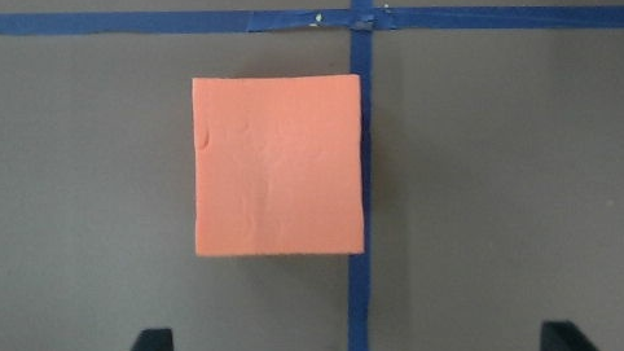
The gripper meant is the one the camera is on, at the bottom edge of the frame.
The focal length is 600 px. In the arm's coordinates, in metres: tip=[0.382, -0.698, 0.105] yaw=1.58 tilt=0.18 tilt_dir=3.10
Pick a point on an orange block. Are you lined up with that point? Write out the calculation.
Orange block: at (275, 140)
Going straight down, the gripper lands at: (334, 268)
Gap right in the picture: about -0.022 m
Gap up in the picture: about 0.055 m
Picture right, in the arm's axes = (cos(yaw), sin(yaw)) = (cos(1.58), sin(1.58)) = (-0.009, 1.000)
Picture up, in the arm's axes = (-sin(yaw), cos(yaw)) = (-1.000, -0.009)
Move = gap right * picture right + gap up * picture up = -0.022 * (-0.009, 1.000) + 0.055 * (-1.000, -0.009) = (-0.055, -0.022) m
Goal = tip + move = (0.382, -0.698) + (-0.055, -0.022) = (0.327, -0.720) m
Length of the move = sqrt((-0.055)^2 + (-0.022)^2) = 0.059 m
Lined up (within 0.02 m)? 0.059 >= 0.02, so no
